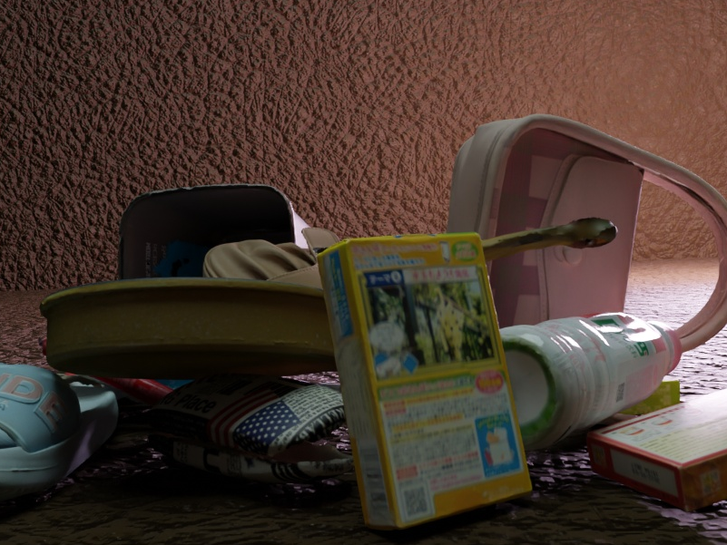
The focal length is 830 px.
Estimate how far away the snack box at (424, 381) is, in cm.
42.0
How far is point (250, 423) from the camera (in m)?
0.462
